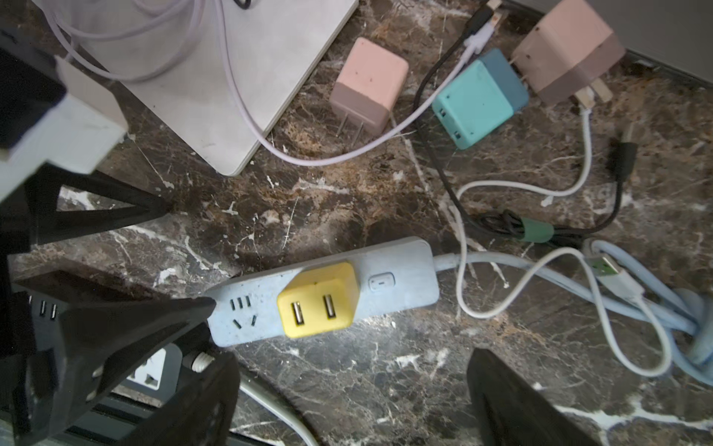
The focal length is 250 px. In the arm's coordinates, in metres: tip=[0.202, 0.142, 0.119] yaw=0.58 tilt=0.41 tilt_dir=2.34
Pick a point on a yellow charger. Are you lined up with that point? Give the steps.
Yellow charger: at (318, 301)
Where the gripper would land: (366, 291)
Gap right in the picture ≈ -0.024 m
Gap up in the picture ≈ 0.009 m (measured in the arm's xy plane; from this camera angle, the point appears below the landing spot)
Picture right, in the arm's axes = (cos(yaw), sin(yaw)) = (cos(0.58), sin(0.58)) = (0.836, 0.548)
Picture up, in the arm's axes = (-sin(yaw), cos(yaw)) = (-0.548, 0.836)
Move = gap right · picture right + gap up · picture up = -0.024 · (0.836, 0.548) + 0.009 · (-0.548, 0.836) = (-0.025, -0.006) m
Target = tip + move = (0.202, 0.142) + (-0.025, -0.006) = (0.177, 0.136) m
Distance to move = √((-0.025)² + (-0.006)²) = 0.026 m
Lined up (within 0.02 m)? 0.026 ≥ 0.02, so no
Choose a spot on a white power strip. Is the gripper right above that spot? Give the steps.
White power strip: at (394, 270)
Where the gripper would land: (366, 291)
Gap right in the picture ≈ 0.020 m
Gap up in the picture ≈ 0.014 m
Picture right, in the arm's axes = (cos(yaw), sin(yaw)) = (cos(0.58), sin(0.58)) = (0.836, 0.548)
Picture up, in the arm's axes = (-sin(yaw), cos(yaw)) = (-0.548, 0.836)
Move = gap right · picture right + gap up · picture up = 0.020 · (0.836, 0.548) + 0.014 · (-0.548, 0.836) = (0.009, 0.023) m
Target = tip + move = (0.202, 0.142) + (0.009, 0.023) = (0.211, 0.165) m
Distance to move = √(0.009² + 0.023²) = 0.025 m
Lined up (within 0.02 m)? 0.025 ≥ 0.02, so no
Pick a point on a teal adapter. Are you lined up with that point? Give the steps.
Teal adapter: at (484, 96)
Where the gripper would land: (366, 291)
Gap right in the picture ≈ 0.076 m
Gap up in the picture ≈ 0.123 m
Picture right, in the arm's axes = (cos(yaw), sin(yaw)) = (cos(0.58), sin(0.58)) = (0.836, 0.548)
Picture up, in the arm's axes = (-sin(yaw), cos(yaw)) = (-0.548, 0.836)
Move = gap right · picture right + gap up · picture up = 0.076 · (0.836, 0.548) + 0.123 · (-0.548, 0.836) = (-0.004, 0.144) m
Target = tip + move = (0.202, 0.142) + (-0.004, 0.144) = (0.198, 0.286) m
Distance to move = √((-0.004)² + 0.144²) = 0.144 m
Lined up (within 0.02 m)? 0.144 ≥ 0.02, so no
